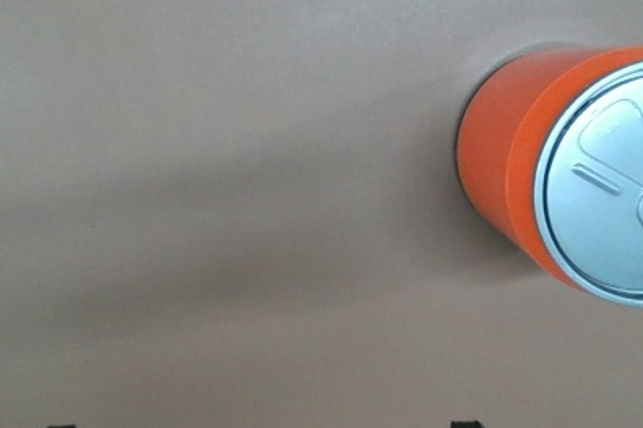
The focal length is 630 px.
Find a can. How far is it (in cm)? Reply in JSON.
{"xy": [634, 167], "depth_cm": 40.0}
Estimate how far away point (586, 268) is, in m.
0.42
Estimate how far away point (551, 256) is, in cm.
41.7
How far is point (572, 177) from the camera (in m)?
0.40
